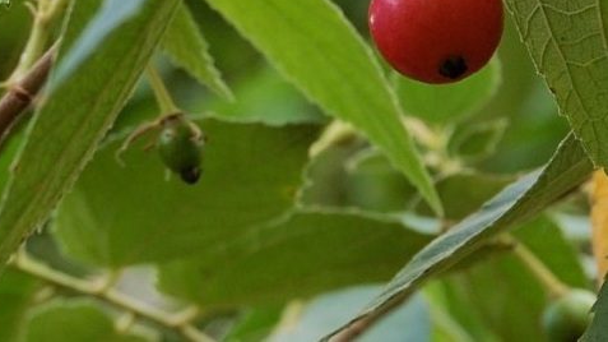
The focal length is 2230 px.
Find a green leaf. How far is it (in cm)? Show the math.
Position in the image: (293, 259)
Opposite edges: (161, 285), (428, 236)
Size in the image = √((428 − 161)² + (285 − 236)²) = 271 px
Physical size ≈ 3.8 cm
Depth = focal length × physical size ÷ size in the image = 2230 × 3.8 ÷ 271 = 31.3 cm
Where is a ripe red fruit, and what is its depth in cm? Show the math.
Position in the image: (437, 17)
Opposite edges: (371, 32), (501, 4)
Size in the image = √((501 − 371)² + (32 − 4)²) = 133 px
Physical size ≈ 1.2 cm
Depth = focal length × physical size ÷ size in the image = 2230 × 1.2 ÷ 133 = 20.1 cm
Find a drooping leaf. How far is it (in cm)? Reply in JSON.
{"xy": [107, 64], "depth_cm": 19.0}
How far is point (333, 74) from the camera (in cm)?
27.9
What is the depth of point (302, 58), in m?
0.281
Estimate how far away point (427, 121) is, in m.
0.335
